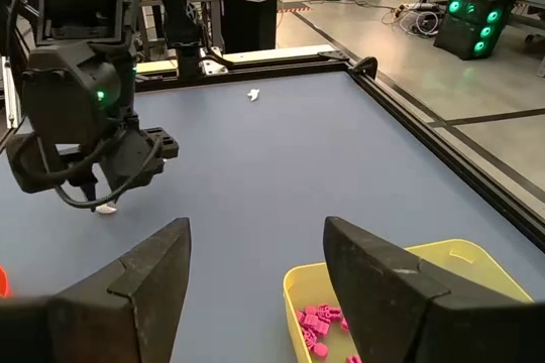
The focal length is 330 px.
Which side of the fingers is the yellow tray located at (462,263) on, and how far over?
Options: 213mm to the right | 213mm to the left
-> 213mm to the right
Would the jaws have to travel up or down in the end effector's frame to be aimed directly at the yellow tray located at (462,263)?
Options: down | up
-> down
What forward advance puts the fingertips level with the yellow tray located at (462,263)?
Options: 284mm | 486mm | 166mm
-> 166mm
